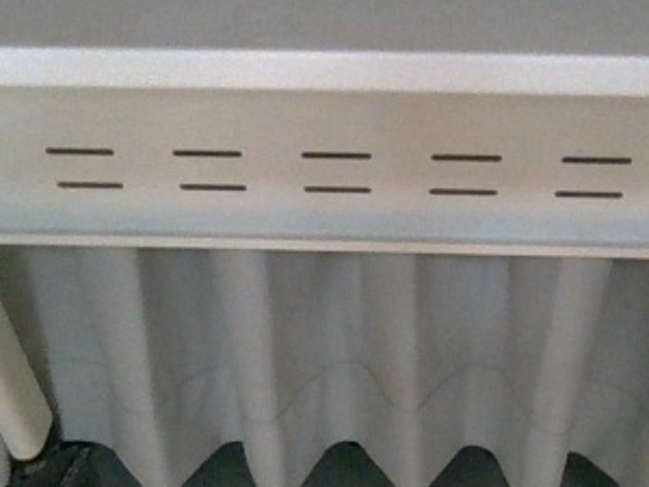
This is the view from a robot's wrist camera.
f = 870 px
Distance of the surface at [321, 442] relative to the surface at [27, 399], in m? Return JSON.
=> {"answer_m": 0.278}
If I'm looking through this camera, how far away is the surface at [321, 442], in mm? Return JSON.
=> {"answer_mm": 818}
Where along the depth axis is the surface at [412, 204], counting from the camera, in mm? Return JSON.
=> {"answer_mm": 586}
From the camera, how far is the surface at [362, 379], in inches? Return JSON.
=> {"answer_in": 30.5}
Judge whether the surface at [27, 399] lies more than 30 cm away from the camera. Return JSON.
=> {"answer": true}
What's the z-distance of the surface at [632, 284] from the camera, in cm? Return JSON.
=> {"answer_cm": 73.0}
